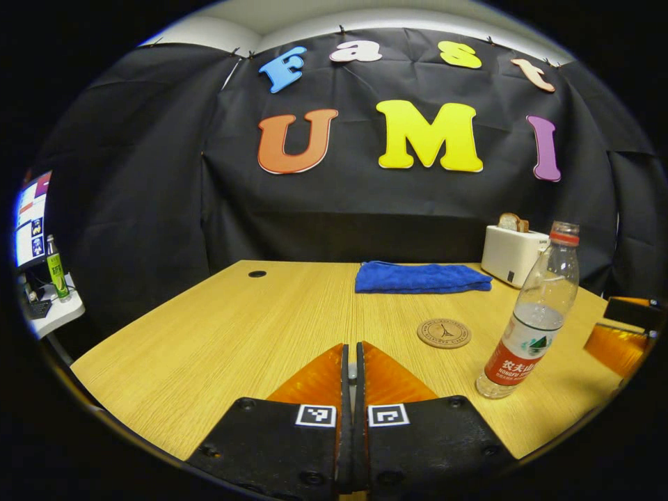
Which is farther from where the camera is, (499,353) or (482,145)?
(482,145)

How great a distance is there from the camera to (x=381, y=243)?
0.682 metres

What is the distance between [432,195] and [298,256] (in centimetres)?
49.1

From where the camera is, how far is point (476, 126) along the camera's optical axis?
1.701ft

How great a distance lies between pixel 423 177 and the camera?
612 millimetres

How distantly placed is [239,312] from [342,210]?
0.456m

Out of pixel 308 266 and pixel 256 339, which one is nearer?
pixel 256 339

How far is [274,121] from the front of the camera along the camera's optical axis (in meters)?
0.707

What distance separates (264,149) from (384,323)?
30.17 inches

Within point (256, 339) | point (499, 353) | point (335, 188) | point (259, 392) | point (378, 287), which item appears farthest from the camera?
point (335, 188)

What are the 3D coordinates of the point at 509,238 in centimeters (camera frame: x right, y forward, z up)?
(45.3, 44.5, 4.0)

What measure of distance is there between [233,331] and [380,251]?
0.509m

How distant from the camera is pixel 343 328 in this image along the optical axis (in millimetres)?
347

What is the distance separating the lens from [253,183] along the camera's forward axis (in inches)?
29.35

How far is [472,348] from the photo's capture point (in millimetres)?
252

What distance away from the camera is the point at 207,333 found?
0.992ft

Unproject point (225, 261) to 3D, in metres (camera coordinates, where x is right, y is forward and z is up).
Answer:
(-0.448, 0.842, -0.048)
